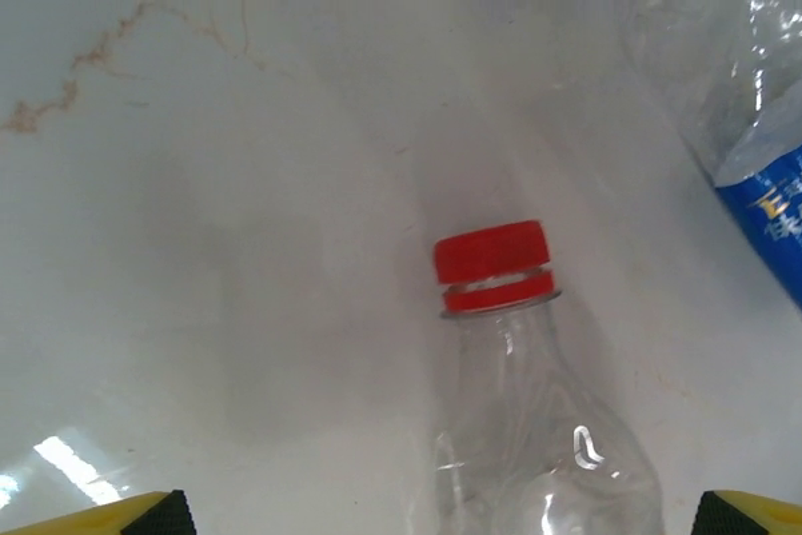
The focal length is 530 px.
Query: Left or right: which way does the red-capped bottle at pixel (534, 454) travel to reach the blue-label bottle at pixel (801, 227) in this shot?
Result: right
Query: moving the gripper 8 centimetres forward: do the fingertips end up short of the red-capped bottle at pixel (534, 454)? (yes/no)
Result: no
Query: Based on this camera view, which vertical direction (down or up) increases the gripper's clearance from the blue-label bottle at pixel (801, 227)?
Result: down
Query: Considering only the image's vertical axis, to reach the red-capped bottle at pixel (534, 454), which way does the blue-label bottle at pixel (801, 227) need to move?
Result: down
